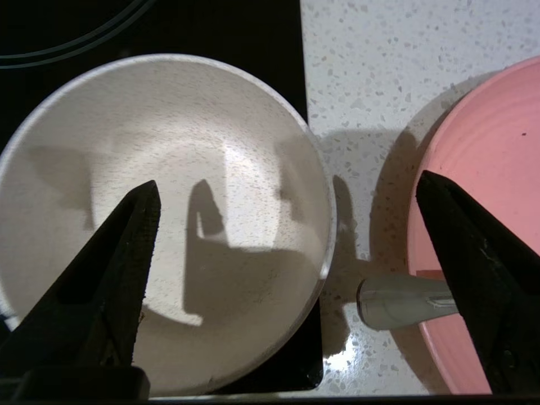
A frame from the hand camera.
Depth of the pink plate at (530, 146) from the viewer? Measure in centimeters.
18.7 cm
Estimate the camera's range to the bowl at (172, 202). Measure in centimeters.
17.2 cm
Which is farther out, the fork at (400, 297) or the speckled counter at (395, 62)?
The speckled counter
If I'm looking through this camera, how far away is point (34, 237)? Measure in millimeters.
138 mm
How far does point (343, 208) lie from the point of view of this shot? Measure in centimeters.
18.1 cm
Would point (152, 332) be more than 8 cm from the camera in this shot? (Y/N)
Y
